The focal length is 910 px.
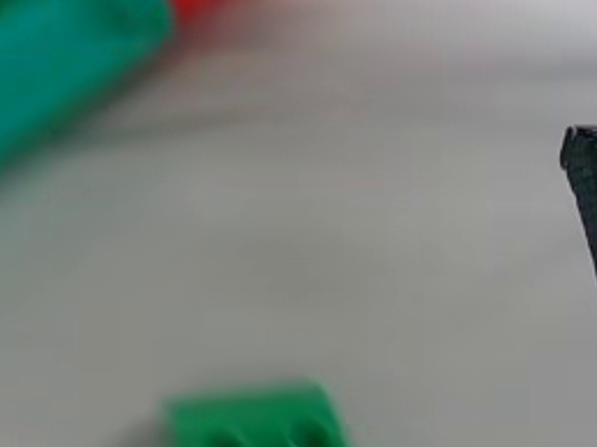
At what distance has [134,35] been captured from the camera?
0.763 ft

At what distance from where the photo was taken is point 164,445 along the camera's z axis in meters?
0.18

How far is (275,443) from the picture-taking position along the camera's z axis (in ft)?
0.56

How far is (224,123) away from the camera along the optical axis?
25.5 cm

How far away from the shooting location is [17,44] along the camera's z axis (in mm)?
207

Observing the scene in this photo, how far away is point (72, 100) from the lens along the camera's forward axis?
0.713ft

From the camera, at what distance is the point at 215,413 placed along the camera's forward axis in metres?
0.18

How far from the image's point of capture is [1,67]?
20.3 cm
